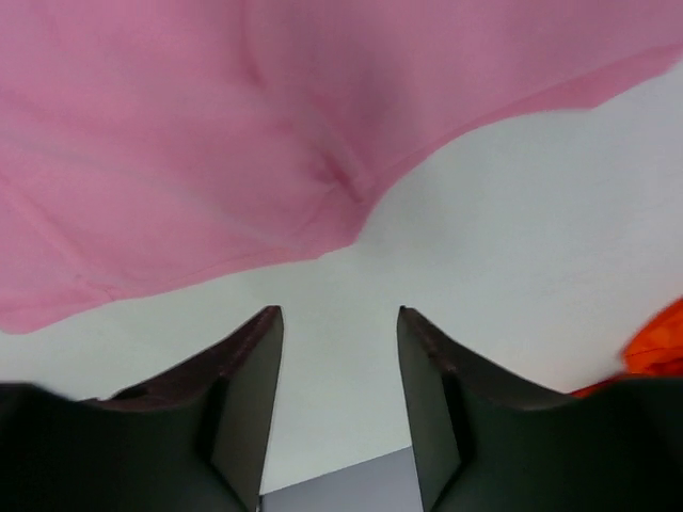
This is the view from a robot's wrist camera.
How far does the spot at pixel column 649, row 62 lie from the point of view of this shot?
18.9 centimeters

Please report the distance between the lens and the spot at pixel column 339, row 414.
38.8 centimeters

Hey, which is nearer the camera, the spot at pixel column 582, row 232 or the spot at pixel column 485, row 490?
The spot at pixel column 485, row 490

